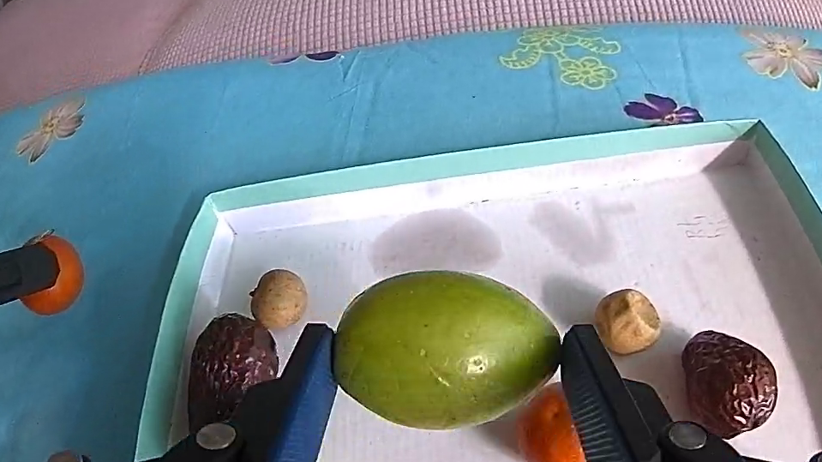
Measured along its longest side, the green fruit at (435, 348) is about 0.052 m.
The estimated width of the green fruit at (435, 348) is 0.036 m.
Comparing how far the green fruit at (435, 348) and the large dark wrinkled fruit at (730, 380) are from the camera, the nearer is the green fruit.
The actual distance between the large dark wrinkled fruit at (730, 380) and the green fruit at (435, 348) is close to 0.116 m.
